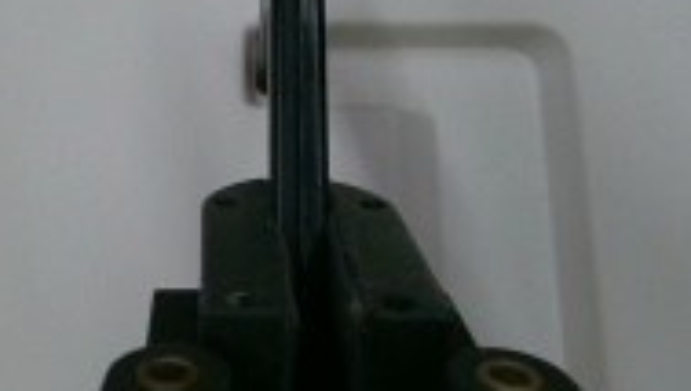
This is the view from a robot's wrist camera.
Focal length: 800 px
Checking: how far is point column 517, row 243 from my camera right now in cm?
Answer: It's about 14.4 centimetres away.
Depth reading at point column 173, row 151 in cm?
Answer: Somewhere near 14.0 centimetres.
How far does the camera sit from point column 27, row 180 in cm?
Answer: It's roughly 13.4 centimetres from the lens.
Please tell me the depth of point column 517, row 199 as seen from the camera. Report lengths in cm.
Answer: Maybe 14.7 centimetres.
